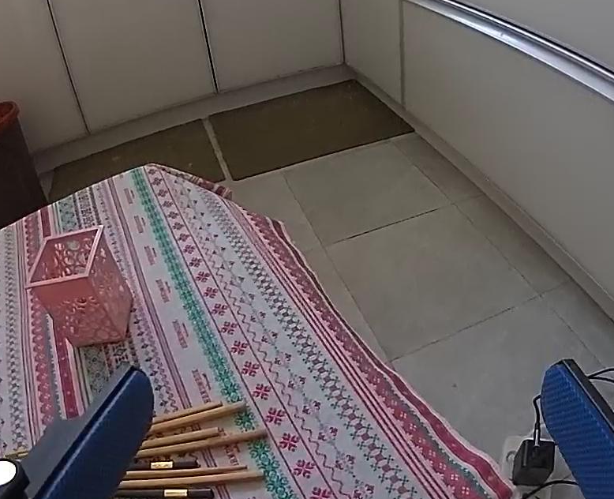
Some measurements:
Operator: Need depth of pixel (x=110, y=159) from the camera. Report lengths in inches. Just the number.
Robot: 53.2
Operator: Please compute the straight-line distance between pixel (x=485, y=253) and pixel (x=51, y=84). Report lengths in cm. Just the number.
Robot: 121.0
